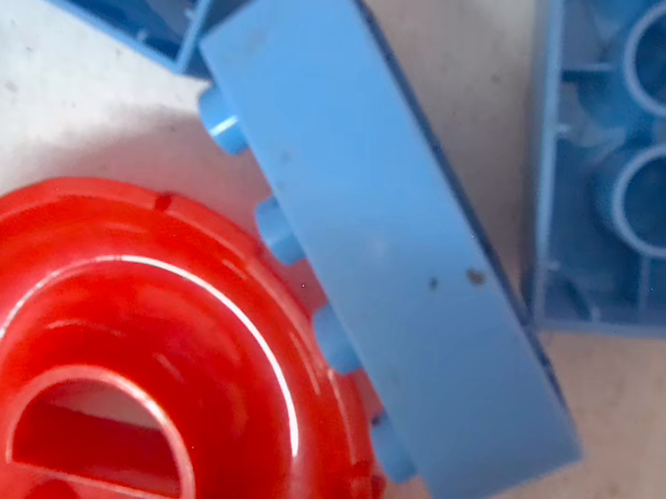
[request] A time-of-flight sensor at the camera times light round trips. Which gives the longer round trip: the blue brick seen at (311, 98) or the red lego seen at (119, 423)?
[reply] the red lego
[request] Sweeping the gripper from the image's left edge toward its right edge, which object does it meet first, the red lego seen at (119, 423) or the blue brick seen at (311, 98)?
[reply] the red lego
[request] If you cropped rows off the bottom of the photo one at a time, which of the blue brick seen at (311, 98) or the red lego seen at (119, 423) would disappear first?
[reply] the red lego
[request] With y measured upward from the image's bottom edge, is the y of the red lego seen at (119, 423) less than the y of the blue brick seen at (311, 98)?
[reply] yes
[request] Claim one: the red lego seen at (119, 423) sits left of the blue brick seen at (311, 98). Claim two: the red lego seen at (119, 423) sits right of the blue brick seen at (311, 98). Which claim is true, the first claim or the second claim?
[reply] the first claim
